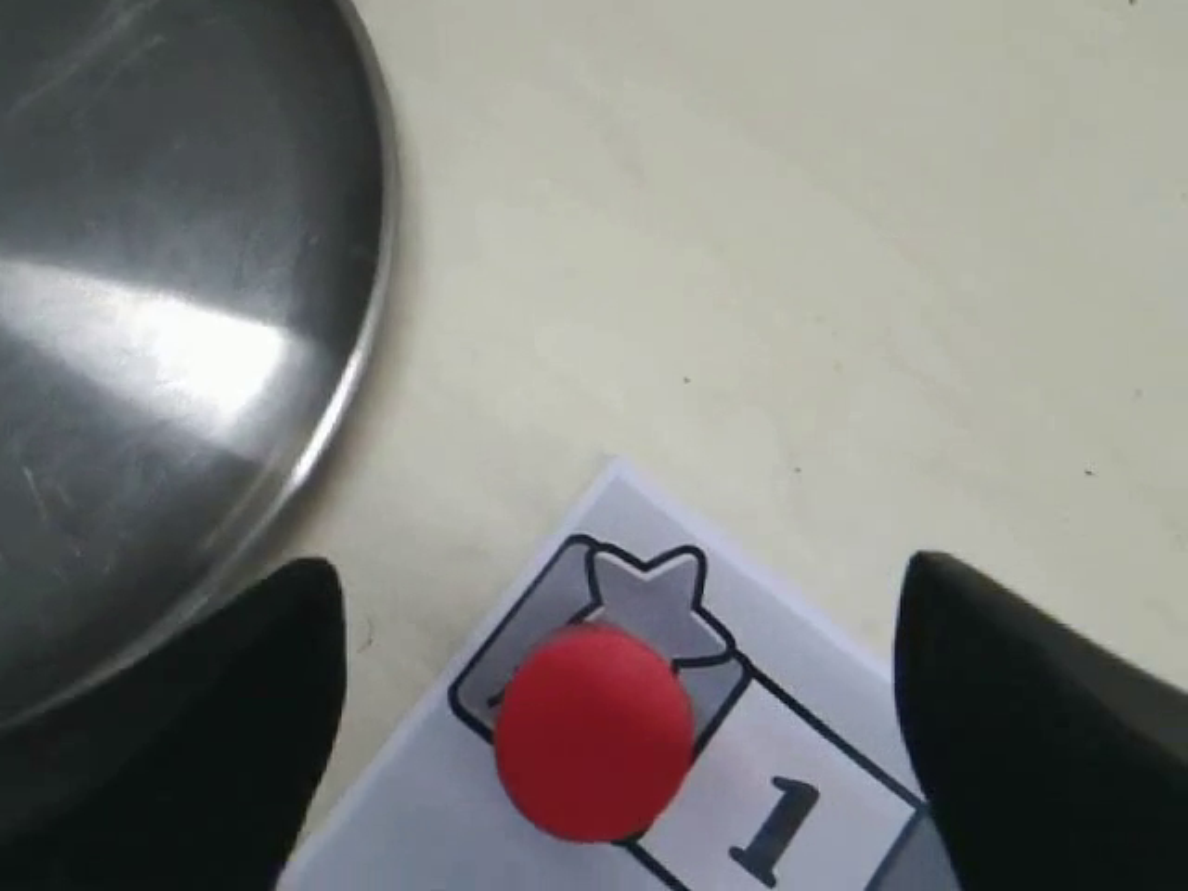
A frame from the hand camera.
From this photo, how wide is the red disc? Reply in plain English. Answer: 3.3 cm wide.
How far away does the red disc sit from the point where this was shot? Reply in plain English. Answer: About 15.3 cm from the camera.
